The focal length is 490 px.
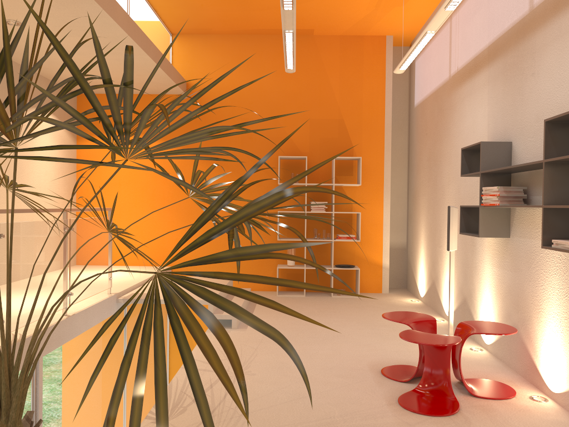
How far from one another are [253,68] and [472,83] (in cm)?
349

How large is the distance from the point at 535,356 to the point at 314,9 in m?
4.87

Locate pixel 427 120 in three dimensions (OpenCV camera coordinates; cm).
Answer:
(193, -125, 664)

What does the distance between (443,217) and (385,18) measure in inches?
113

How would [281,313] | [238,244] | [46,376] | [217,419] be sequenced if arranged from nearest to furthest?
[238,244] < [217,419] < [46,376] < [281,313]

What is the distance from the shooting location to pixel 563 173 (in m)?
3.01

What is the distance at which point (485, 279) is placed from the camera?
15.0ft

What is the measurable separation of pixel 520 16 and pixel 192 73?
4.81m

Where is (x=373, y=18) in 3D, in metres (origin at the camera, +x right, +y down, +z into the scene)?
(1.20, -2.64, 6.67)

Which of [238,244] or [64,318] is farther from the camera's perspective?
[64,318]

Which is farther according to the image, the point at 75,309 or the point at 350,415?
the point at 75,309

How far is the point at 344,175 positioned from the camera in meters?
7.39

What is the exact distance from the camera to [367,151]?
7.38 metres

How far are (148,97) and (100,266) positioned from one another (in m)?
3.47

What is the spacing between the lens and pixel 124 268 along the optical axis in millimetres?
7150

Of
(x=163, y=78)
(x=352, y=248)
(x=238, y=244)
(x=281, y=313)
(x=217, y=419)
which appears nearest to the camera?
(x=238, y=244)

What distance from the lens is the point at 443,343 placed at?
121 inches

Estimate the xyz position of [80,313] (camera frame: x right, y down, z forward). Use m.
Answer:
(-1.78, 0.88, 4.31)

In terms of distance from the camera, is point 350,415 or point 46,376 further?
point 46,376

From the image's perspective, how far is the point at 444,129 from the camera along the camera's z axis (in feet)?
19.3

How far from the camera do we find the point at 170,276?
134 cm

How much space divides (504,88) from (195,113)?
347 centimetres

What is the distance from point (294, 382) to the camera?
11.9 feet
